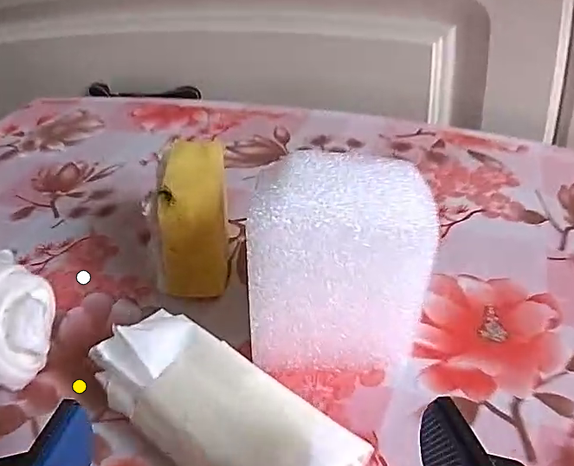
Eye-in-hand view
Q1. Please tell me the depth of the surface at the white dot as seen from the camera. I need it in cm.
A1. 25.4

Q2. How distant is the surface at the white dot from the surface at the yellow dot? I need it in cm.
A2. 7.3

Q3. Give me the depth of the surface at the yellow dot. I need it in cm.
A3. 19.6

